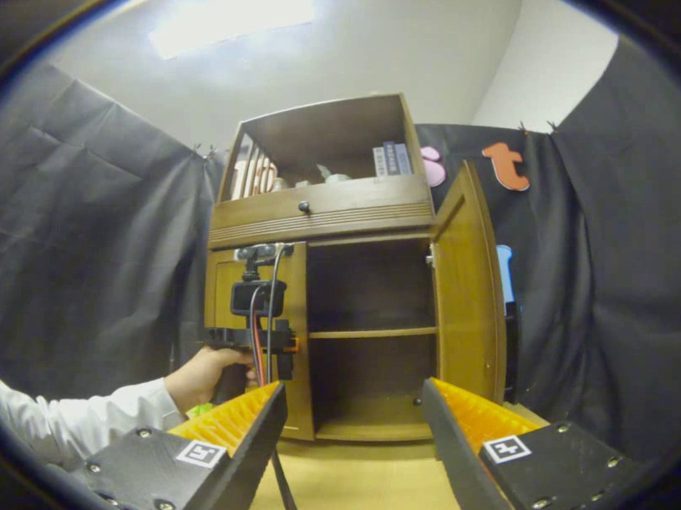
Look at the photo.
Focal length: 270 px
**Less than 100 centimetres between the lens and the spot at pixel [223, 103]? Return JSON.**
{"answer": false}

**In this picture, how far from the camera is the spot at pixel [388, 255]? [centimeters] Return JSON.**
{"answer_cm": 65}

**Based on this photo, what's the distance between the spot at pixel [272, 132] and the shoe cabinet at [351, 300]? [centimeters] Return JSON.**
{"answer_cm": 75}

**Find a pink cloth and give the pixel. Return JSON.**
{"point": null}

